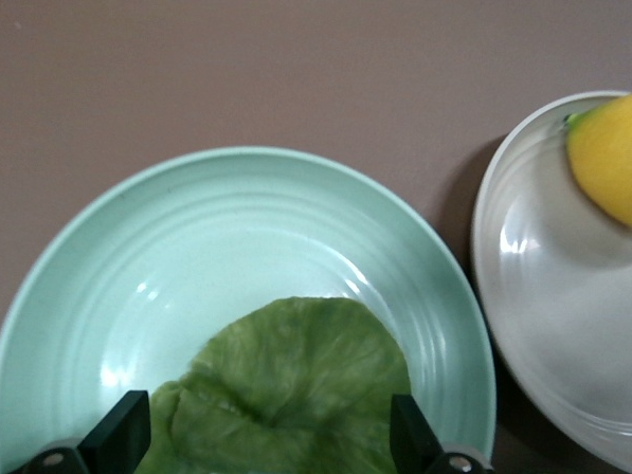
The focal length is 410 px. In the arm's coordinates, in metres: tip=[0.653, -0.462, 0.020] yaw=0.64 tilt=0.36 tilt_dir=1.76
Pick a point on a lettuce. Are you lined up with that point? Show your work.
Lettuce: pixel (293, 393)
Where the gripper would land: (268, 411)
Gap right in the picture ~ 0.011 m
Gap up in the picture ~ 0.007 m
Picture right, in the arm's axes = (cos(yaw), sin(yaw)) = (cos(0.64), sin(0.64)) = (0.802, 0.597)
Picture up, in the arm's axes = (-sin(yaw), cos(yaw)) = (-0.597, 0.802)
Move = gap right * picture right + gap up * picture up = 0.011 * (0.802, 0.597) + 0.007 * (-0.597, 0.802) = (0.005, 0.012) m
Target = tip + move = (0.653, -0.462) + (0.005, 0.012) = (0.658, -0.450) m
Length of the move = sqrt(0.005**2 + 0.012**2) = 0.013 m
Lined up (within 0.02 m)? 0.013 < 0.02, so yes
